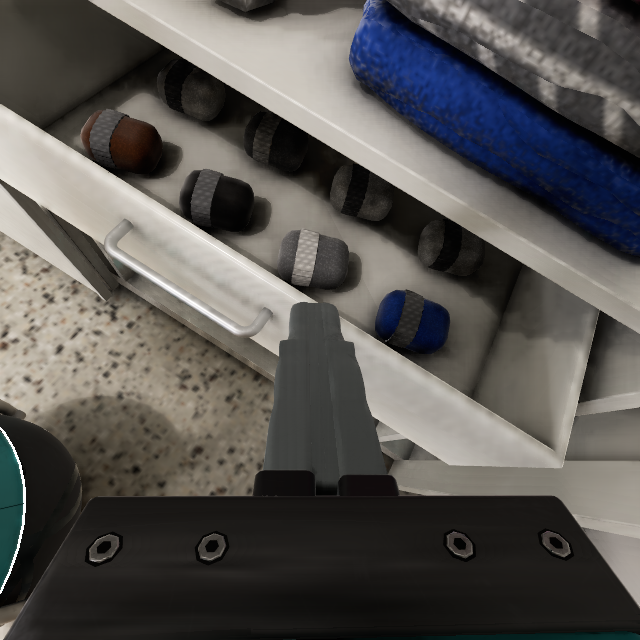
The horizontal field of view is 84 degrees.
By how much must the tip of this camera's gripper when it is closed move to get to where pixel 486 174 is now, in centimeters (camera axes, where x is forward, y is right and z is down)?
(7.7, 11.9, -10.1)

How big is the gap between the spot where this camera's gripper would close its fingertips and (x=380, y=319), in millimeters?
248

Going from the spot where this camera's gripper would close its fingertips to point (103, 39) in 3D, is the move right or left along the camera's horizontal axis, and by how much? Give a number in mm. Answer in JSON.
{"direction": "left", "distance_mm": 279}

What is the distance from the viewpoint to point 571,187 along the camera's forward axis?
21.8cm

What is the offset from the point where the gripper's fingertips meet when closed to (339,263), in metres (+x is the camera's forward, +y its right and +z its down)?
(0.237, 0.026, -0.064)

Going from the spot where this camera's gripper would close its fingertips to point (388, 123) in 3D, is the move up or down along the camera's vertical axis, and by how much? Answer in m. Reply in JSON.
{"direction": "up", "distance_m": 0.137}

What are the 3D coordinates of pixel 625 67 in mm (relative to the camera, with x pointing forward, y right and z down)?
(167, 145, -120)

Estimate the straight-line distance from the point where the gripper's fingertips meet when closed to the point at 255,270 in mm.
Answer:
117

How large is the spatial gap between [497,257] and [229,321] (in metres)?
0.414

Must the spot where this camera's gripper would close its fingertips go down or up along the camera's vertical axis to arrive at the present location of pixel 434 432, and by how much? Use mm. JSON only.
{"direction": "down", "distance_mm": 109}

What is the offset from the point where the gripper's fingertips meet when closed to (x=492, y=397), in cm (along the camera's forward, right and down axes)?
(21.7, 19.2, 8.5)

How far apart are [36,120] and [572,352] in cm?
65.3

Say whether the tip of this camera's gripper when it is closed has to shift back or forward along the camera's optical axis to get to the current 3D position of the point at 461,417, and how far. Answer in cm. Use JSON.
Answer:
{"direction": "forward", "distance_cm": 11.0}

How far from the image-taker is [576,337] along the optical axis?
314mm

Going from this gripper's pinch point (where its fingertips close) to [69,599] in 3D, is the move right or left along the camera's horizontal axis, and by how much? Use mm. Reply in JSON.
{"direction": "left", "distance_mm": 29}

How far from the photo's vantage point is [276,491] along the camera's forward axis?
0.225ft

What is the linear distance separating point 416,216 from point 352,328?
1.047 feet

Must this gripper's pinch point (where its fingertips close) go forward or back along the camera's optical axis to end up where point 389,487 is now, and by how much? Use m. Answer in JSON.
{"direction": "back", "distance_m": 0.096}

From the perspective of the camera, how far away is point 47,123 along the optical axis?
1.490ft

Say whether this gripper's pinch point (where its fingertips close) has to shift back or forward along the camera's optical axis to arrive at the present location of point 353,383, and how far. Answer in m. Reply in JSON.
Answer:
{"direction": "back", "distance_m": 0.062}
